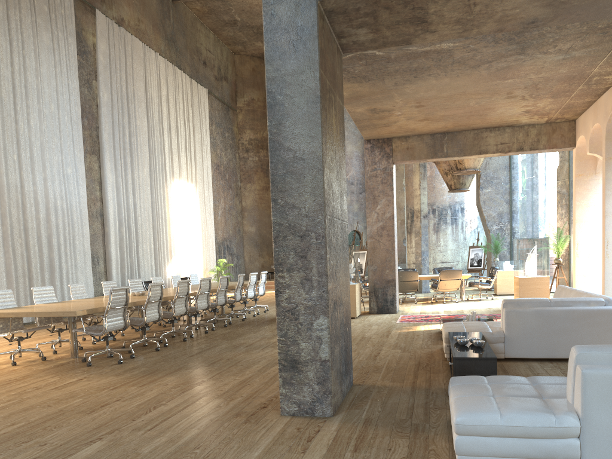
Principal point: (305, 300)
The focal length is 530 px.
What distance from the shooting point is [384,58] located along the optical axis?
6846 mm

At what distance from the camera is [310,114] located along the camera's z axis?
4.10 meters

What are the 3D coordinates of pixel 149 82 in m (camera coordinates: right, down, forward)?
(-5.29, -7.39, 17.78)

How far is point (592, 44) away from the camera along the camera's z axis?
262 inches

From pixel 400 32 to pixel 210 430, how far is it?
12.4 ft

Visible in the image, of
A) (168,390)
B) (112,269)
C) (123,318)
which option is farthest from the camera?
(112,269)

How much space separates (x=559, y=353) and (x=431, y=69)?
4190 mm

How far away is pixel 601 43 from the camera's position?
21.8 feet

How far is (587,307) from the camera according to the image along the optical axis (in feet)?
19.4

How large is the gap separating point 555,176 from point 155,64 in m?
28.4

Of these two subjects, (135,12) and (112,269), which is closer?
(112,269)

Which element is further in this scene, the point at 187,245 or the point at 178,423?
the point at 187,245

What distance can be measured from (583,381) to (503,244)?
48.1 feet

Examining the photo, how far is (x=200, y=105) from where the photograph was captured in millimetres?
21793

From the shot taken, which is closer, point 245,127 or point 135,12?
point 135,12

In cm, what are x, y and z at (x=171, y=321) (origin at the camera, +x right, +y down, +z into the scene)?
(-229, 35, 892)

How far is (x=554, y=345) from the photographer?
6.00 meters

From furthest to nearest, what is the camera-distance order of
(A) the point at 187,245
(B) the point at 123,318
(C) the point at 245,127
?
1. (C) the point at 245,127
2. (A) the point at 187,245
3. (B) the point at 123,318

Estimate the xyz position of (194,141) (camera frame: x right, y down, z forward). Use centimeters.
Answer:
(-447, -638, 2106)

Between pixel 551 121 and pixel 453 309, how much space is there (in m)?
4.37

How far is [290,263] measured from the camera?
4.25 m

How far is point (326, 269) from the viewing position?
4184mm

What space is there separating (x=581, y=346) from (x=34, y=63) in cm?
1395
